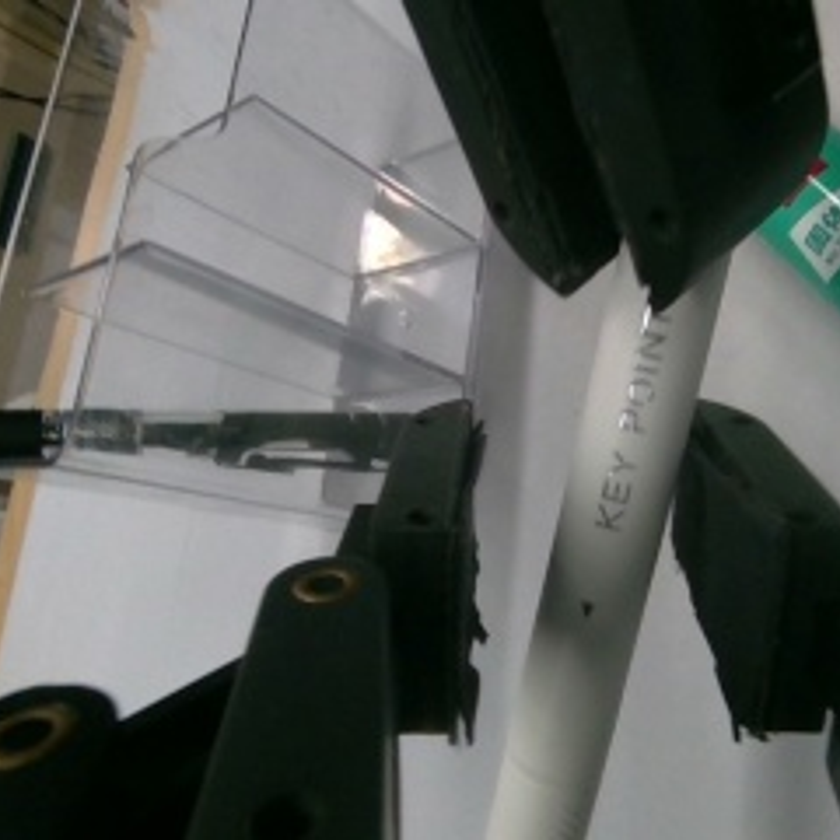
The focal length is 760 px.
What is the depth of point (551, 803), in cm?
9.3
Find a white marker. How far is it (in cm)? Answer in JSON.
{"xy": [652, 341], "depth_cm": 8.7}
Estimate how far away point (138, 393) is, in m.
0.138
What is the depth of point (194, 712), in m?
0.064
